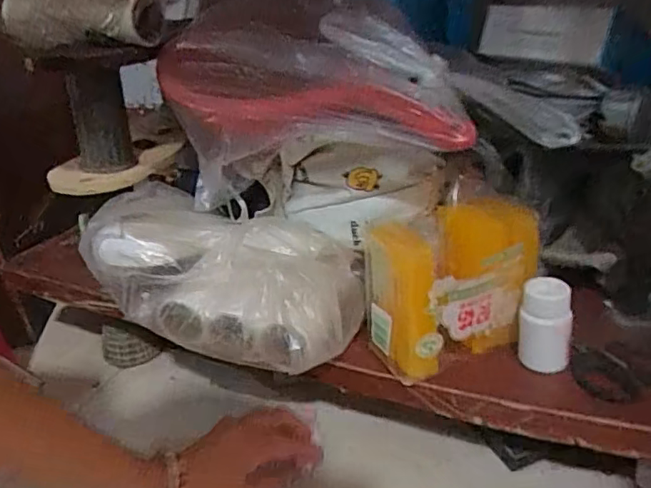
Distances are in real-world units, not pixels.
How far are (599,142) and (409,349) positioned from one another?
0.227 meters

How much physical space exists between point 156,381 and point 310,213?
11.20 inches

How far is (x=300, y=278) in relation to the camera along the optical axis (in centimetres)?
41.6

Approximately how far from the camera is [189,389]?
1.975 feet

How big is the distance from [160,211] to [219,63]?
0.143m

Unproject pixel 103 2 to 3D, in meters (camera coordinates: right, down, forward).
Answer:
(-0.204, -0.223, 0.506)

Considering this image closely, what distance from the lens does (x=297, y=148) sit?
460 mm

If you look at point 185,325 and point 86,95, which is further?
point 86,95

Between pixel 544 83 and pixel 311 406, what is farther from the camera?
pixel 311 406

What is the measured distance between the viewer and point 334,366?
17.95 inches

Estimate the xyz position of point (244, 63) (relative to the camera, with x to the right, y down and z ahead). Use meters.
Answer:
(-0.067, -0.150, 0.455)

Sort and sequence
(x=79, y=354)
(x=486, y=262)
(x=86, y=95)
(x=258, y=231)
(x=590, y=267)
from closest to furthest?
(x=486, y=262), (x=258, y=231), (x=590, y=267), (x=86, y=95), (x=79, y=354)

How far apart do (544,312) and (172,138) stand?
43.7 cm

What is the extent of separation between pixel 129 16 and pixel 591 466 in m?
0.576

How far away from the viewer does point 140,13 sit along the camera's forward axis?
523mm

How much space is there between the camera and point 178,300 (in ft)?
1.514

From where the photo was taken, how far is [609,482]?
450 mm

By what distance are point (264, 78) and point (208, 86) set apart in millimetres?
60

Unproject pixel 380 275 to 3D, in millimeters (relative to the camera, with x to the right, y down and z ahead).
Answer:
(44, 24, 432)

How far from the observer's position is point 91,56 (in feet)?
1.690

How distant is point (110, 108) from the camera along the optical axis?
0.548m

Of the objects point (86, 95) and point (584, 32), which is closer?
point (584, 32)

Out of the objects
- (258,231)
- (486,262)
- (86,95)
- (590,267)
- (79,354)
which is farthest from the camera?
(79,354)
